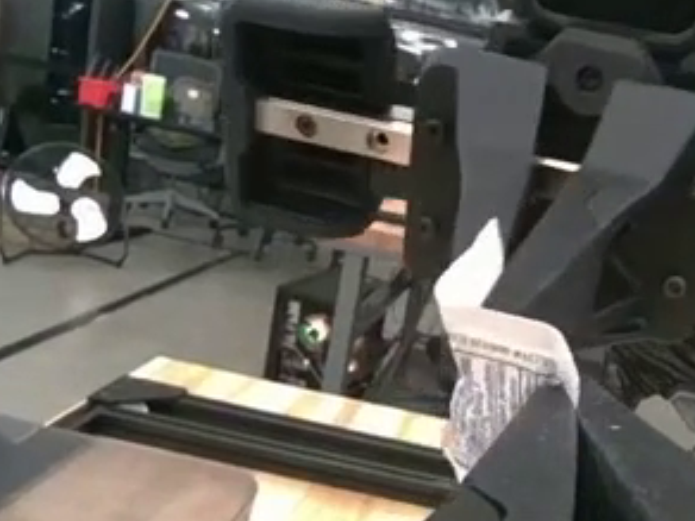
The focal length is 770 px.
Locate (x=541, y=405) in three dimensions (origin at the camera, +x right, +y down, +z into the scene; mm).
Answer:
(25, 19, 95)

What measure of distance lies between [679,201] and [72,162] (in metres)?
4.38

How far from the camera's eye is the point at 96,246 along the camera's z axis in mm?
4498

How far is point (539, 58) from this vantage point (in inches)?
7.36

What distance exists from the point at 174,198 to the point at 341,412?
14.150 feet

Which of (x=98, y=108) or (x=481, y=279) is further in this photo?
(x=98, y=108)

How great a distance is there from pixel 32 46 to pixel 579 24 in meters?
5.35

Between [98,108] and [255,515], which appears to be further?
[98,108]

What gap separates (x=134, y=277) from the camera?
4.29 m

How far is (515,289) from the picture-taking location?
0.13m

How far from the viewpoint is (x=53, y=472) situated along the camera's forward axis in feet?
1.77

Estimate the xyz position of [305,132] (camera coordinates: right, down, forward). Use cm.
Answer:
(-1.0, -3.4, 21.5)

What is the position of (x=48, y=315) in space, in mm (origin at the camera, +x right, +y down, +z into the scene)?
(-1228, 238, 3548)

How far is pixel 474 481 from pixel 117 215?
175.83 inches

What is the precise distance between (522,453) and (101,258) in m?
4.63

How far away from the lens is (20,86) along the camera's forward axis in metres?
5.12

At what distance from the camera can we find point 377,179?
0.717ft

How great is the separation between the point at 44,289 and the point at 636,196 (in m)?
4.03

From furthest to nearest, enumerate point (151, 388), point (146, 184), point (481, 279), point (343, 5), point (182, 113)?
point (146, 184) → point (182, 113) → point (151, 388) → point (343, 5) → point (481, 279)

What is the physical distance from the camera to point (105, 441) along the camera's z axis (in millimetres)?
537

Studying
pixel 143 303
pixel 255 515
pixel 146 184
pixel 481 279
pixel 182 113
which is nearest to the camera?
pixel 481 279

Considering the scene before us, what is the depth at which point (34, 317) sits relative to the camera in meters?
3.50

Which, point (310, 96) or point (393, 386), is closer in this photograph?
point (310, 96)
